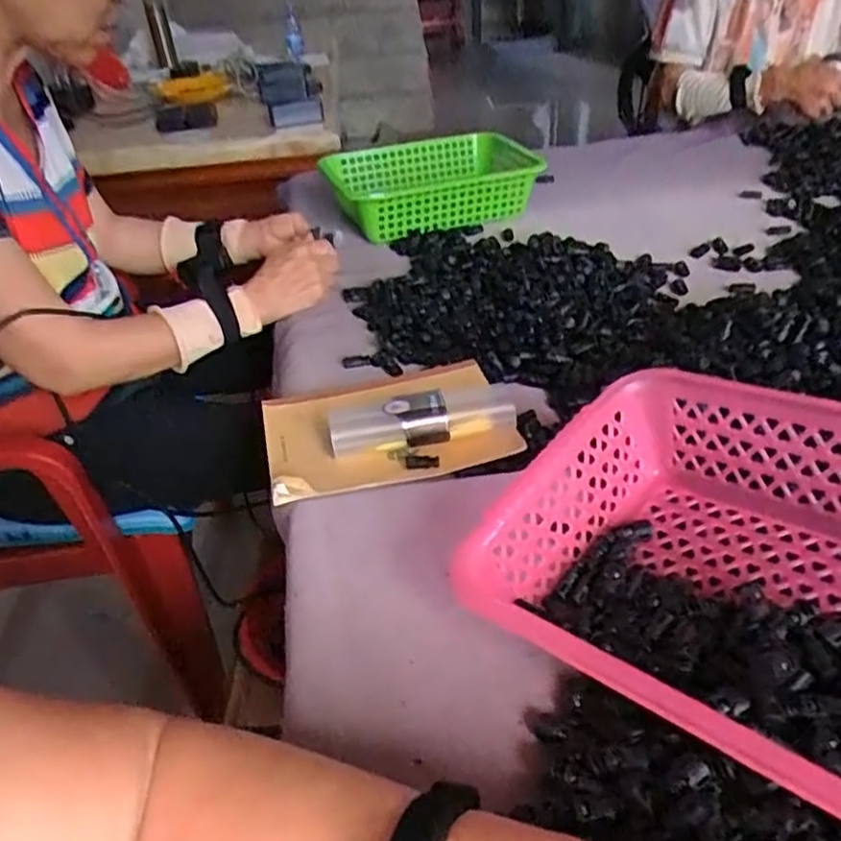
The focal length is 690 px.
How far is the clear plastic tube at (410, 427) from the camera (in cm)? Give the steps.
Edge pixels: (329, 437), (515, 406)
True size ≈ 16.2 cm
Apparent size = √((515 - 329)² + (437 - 406)²) = 189 px
Distance from the camera = focal length × true size / apparent size = 690 × 16.2 / 189 = 59.1 cm
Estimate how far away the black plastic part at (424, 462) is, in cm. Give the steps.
Edge pixels: (404, 462), (439, 462)
True size ≈ 2.9 cm
Apparent size = 439 - 404 = 35 px
Distance from the camera = focal length × true size / apparent size = 690 × 2.9 / 35 = 57.2 cm
